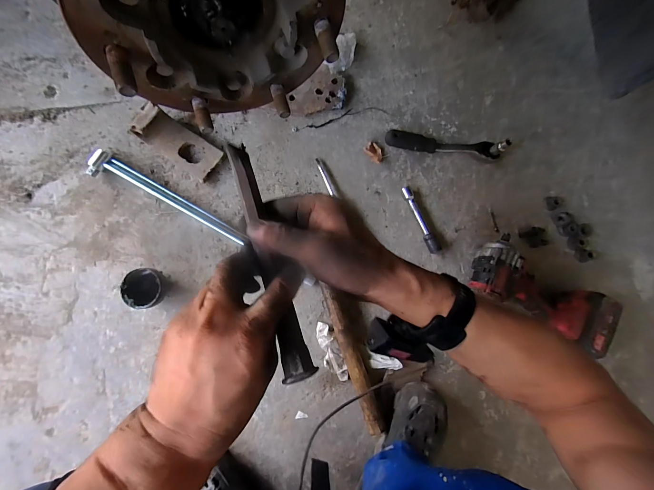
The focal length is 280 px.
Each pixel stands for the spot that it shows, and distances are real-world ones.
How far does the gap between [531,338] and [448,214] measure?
1.234 ft

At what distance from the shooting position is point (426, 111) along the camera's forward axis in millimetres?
614

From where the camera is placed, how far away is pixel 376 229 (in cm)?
58.2

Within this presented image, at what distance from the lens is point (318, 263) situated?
0.686 feet

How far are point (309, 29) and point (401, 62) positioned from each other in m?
0.48

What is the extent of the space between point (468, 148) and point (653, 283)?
50.9cm

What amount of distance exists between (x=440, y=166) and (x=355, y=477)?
0.64 metres

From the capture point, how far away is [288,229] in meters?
0.22

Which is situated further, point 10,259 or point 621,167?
point 621,167

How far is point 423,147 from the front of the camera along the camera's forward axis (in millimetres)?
577

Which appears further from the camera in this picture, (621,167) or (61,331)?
(621,167)

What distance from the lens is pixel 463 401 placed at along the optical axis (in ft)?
1.82

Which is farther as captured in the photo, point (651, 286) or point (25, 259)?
point (651, 286)

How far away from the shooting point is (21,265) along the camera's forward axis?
51.4cm

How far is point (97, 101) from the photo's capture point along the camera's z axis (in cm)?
56.2

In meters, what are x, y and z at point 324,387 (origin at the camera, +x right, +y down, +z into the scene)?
(-0.004, 0.273, 0.536)

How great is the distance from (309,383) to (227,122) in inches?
21.59

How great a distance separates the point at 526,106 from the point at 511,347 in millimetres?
632

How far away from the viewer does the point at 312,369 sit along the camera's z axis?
0.664 ft

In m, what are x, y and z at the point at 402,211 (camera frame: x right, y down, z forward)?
(0.159, -0.069, 0.587)

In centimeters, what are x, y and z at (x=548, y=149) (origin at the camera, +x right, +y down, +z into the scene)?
(48.9, -21.2, 61.9)
